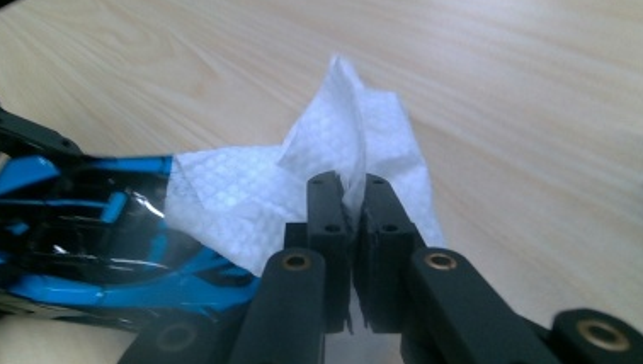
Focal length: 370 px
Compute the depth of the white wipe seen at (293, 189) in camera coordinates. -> I'd estimate 10.1 cm.
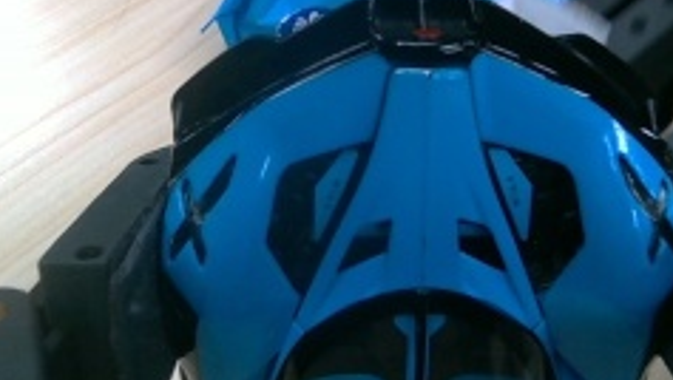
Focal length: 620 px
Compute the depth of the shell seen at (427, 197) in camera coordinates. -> I'd estimate 6.8 cm.
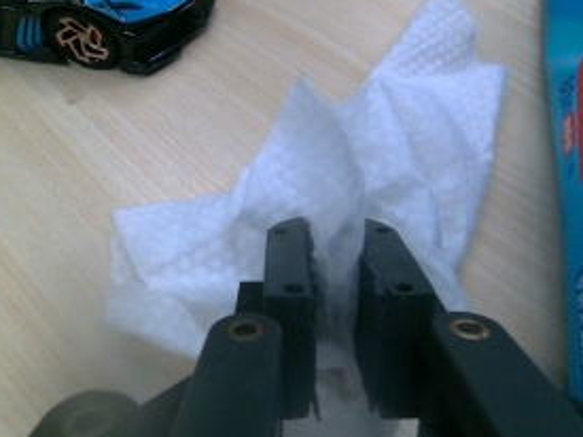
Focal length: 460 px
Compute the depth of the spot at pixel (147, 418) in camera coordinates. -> I'd estimate 5.6 cm.
